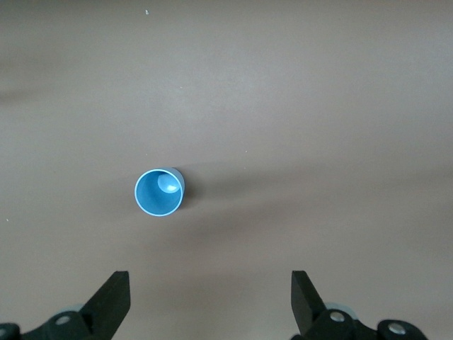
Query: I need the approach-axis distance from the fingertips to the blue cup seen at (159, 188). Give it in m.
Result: The axial distance from the jaws to the blue cup seen at (159, 188) is 0.375 metres.
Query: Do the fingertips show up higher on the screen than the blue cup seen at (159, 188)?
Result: No.
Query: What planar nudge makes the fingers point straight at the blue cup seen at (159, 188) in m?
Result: Pointing the fingers straight at the blue cup seen at (159, 188) calls for a shift of 0.126 metres to the left and 0.000 metres up.
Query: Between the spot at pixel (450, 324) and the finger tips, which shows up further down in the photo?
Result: The spot at pixel (450, 324) is further down in the photo.
